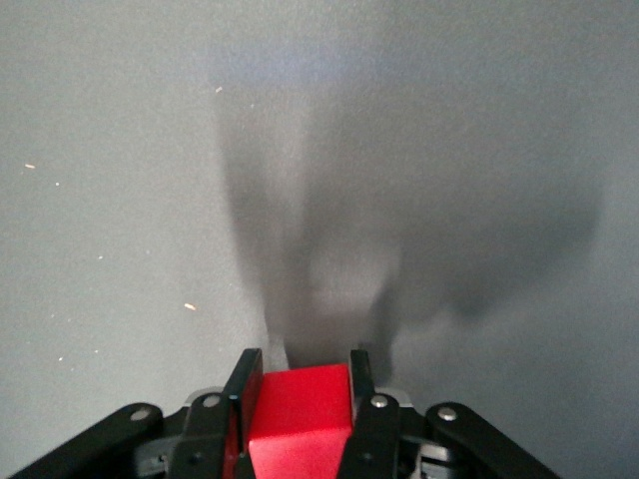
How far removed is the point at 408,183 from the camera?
5.51 inches

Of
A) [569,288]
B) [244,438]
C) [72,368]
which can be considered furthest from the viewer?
[72,368]

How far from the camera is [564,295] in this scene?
14.7cm

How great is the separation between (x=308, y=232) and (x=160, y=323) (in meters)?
0.08

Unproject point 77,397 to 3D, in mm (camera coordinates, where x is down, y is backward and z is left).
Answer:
(81, -198, 126)

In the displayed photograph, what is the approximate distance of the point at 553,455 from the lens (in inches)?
6.83

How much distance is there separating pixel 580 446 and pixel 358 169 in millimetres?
158

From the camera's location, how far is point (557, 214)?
0.14 meters

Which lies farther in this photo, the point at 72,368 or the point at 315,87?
the point at 72,368

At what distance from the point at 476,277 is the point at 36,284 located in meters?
0.19

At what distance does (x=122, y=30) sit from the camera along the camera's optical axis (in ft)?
0.44

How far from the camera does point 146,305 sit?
0.566ft

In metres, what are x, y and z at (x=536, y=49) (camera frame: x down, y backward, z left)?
(-0.060, -0.120, -0.067)

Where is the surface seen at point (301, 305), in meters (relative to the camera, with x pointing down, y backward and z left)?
(0.027, -0.163, 0.009)

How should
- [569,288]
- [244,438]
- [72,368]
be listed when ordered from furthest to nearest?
[72,368]
[569,288]
[244,438]

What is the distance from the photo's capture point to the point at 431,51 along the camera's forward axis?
12.4 cm

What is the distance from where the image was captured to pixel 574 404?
163 mm

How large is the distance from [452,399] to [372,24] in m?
0.15

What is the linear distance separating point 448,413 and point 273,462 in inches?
2.20

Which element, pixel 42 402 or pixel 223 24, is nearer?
pixel 223 24

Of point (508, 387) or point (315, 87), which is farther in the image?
point (508, 387)

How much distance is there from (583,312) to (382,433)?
0.10 m

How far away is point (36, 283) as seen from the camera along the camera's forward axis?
0.18 metres
